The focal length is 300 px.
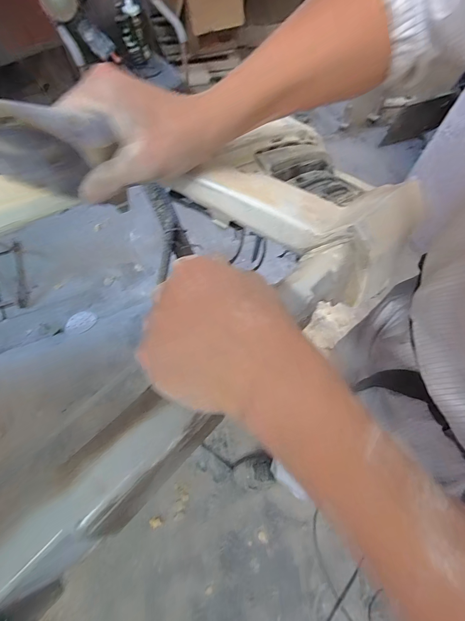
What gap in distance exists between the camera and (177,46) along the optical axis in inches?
75.14

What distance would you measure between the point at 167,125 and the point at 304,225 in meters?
0.148

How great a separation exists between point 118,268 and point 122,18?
1.167 metres

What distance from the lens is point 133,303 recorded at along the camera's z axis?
57.45 inches

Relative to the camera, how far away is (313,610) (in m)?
0.940

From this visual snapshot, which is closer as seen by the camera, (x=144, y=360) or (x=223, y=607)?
(x=144, y=360)

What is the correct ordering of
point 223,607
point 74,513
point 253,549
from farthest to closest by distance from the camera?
point 253,549 → point 223,607 → point 74,513

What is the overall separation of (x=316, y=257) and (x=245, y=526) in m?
1.130

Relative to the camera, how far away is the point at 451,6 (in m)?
0.210

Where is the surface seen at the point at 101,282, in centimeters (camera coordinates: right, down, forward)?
(-66.2, -14.2, 150.8)

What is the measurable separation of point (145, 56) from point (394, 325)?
186.5 centimetres

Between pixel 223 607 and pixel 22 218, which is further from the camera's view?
pixel 223 607

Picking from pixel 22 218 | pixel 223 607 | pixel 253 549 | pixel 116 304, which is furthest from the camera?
pixel 116 304

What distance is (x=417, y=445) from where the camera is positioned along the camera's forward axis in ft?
1.179

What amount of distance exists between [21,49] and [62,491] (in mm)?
2504

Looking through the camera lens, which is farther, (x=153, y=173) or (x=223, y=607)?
(x=223, y=607)

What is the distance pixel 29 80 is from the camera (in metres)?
1.877

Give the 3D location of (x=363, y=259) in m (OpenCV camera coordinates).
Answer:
(0.129, -0.050, 0.293)

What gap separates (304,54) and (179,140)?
0.123 m

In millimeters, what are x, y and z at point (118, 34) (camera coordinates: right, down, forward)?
(-542, -1314, 1423)

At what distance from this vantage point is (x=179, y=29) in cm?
137.7

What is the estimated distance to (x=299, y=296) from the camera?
0.810ft

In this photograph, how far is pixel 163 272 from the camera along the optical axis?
791 millimetres
